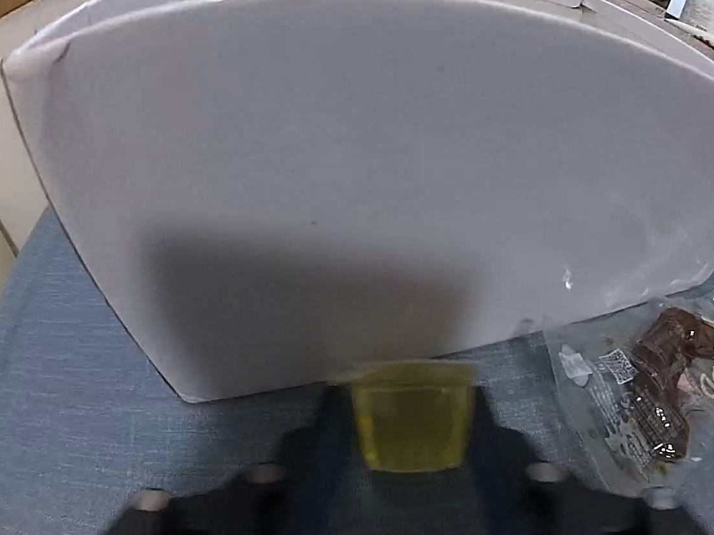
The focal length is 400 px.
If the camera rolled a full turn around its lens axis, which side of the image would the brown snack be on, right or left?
right
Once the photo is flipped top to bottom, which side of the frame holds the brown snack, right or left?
right
